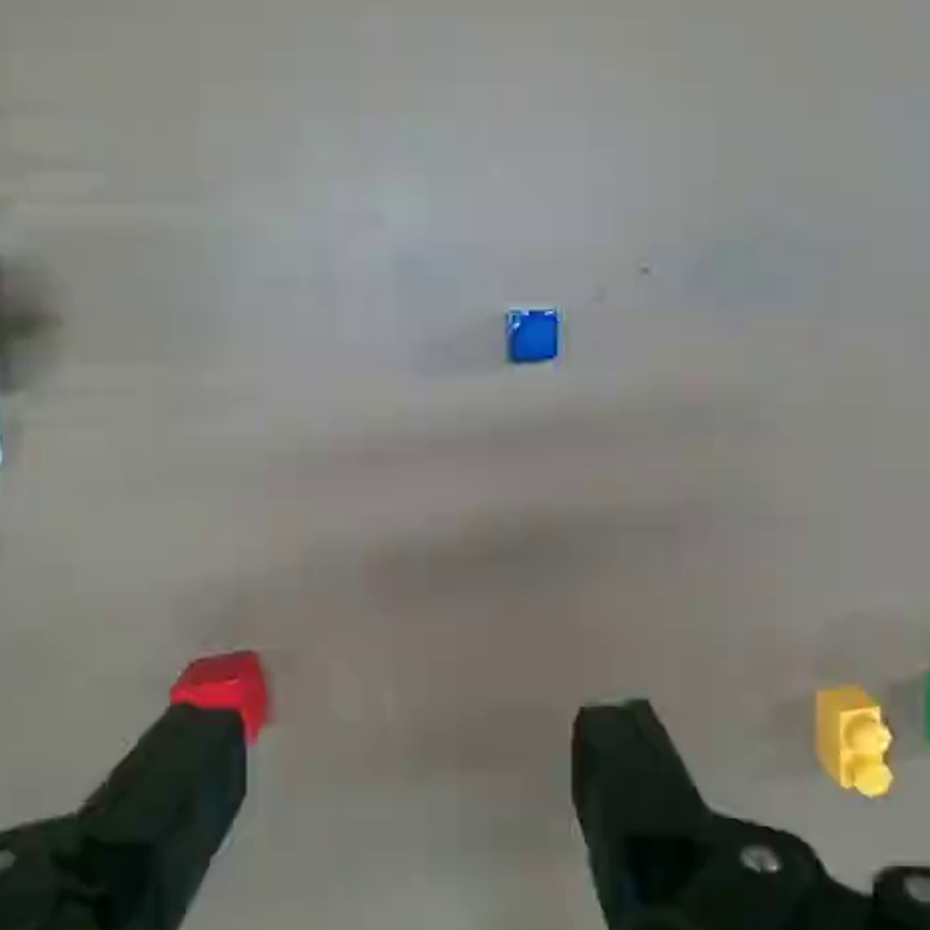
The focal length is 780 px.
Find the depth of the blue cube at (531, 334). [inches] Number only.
19.5
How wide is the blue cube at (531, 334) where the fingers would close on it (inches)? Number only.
1.4
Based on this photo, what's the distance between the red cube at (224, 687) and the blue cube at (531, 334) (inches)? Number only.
12.3
